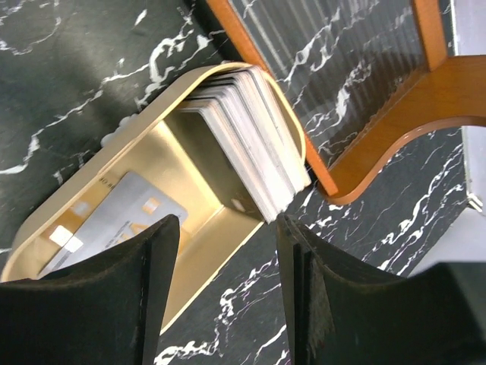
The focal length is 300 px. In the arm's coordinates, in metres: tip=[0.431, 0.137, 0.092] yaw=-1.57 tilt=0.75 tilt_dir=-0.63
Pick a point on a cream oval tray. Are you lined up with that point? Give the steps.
Cream oval tray: pixel (161, 146)
Spot straight below the gripper: (179, 182)
Error right in the picture ≈ -0.012 m
Error up in the picture ≈ 0.027 m
Picture right, in the arm's axes = (cos(yaw), sin(yaw)) = (cos(-1.57), sin(-1.57)) = (0.001, -1.000)
Picture up, in the arm's axes = (-sin(yaw), cos(yaw)) = (1.000, 0.001)
Move = error right × picture right + error up × picture up = -0.012 × (0.001, -1.000) + 0.027 × (1.000, 0.001) = (0.027, 0.012) m
New position = tip + move = (0.431, 0.137) + (0.027, 0.012) = (0.458, 0.149) m
Distance to move = √(0.027² + 0.012²) = 0.030 m
Lined up (within 0.02 m)? 0.030 ≥ 0.02, so no
